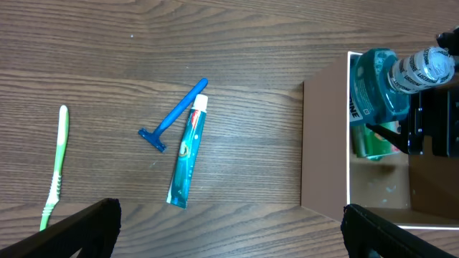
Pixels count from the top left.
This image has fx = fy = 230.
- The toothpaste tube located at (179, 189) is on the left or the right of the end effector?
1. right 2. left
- 2.
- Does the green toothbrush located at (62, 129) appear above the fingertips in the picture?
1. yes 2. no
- 1.
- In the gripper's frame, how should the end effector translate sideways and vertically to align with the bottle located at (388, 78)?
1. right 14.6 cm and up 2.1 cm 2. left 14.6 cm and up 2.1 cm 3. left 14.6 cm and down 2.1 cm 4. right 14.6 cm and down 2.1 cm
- 1.
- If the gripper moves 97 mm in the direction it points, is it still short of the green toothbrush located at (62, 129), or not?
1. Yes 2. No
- 1.
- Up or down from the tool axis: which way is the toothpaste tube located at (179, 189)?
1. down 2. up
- 1.
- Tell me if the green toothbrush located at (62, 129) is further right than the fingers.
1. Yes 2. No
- 2.
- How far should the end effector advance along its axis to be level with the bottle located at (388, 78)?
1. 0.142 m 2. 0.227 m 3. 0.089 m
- 1.
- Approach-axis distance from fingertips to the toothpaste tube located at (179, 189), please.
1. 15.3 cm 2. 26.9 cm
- 1.
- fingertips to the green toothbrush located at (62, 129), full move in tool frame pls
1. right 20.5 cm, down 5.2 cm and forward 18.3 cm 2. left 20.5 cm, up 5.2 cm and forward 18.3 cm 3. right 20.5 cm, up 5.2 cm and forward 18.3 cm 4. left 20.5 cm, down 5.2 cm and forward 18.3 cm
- 4.
